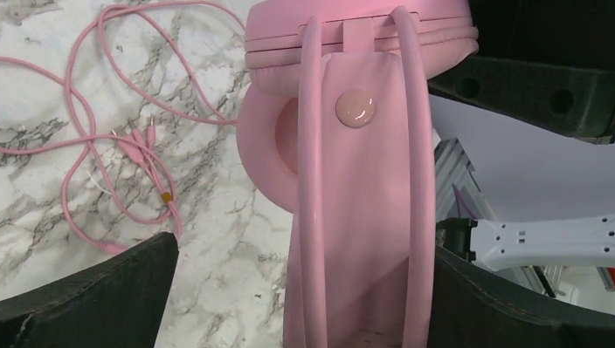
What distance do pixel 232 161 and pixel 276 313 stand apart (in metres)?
0.20

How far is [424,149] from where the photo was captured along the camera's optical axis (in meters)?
0.10

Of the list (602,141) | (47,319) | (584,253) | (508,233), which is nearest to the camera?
(47,319)

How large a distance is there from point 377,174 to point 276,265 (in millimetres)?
404

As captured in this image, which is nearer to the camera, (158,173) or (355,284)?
(355,284)

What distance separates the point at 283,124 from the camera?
0.789 feet

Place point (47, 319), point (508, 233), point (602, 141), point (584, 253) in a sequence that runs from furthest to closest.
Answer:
1. point (508, 233)
2. point (584, 253)
3. point (602, 141)
4. point (47, 319)

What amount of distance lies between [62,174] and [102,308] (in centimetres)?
32.9

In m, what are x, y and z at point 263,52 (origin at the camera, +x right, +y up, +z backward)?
(-0.017, 0.047, -0.151)

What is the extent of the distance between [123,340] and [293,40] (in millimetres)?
114

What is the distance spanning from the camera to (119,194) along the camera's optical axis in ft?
1.28

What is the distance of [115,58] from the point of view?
417 mm

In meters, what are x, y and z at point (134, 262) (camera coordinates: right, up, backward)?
(-0.052, -0.026, -0.112)

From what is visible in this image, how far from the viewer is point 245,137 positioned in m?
0.23

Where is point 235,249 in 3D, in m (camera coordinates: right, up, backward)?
(-0.089, -0.093, -0.461)

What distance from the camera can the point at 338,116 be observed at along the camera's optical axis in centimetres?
11.4

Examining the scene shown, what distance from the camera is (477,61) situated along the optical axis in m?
0.14

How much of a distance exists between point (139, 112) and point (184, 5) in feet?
0.52

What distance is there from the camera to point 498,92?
5.48 inches

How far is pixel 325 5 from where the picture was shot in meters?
0.14

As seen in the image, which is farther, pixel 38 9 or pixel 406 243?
pixel 38 9

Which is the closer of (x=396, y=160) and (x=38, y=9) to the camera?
(x=396, y=160)

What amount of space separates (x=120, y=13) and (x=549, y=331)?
491 mm
